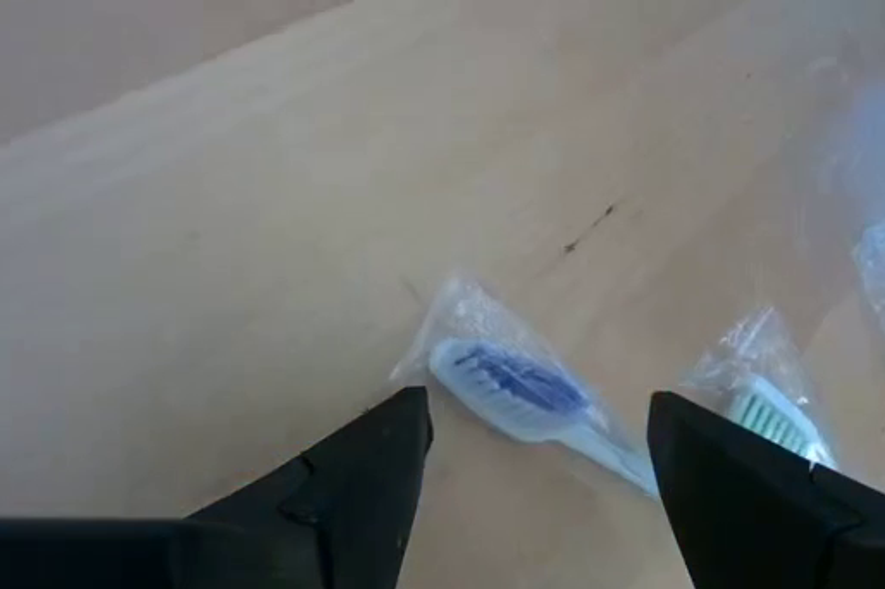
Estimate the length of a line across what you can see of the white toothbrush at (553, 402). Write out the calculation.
Physical size ~ 1.6 cm
Opposite edges: (538, 441), (566, 372)
Size in the image = sqrt((566 - 538)**2 + (441 - 372)**2) = 74 px
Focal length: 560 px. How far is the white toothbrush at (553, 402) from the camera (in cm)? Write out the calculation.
Distance from the camera = focal length * physical size / size in the image = 560 * 1.6 / 74 = 12.1 cm
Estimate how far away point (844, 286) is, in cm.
17.0
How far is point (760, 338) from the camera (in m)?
0.152
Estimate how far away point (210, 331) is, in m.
0.099
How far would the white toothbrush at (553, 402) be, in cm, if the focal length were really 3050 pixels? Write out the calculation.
Distance from the camera = focal length * physical size / size in the image = 3050 * 1.6 / 74 = 65.9 cm
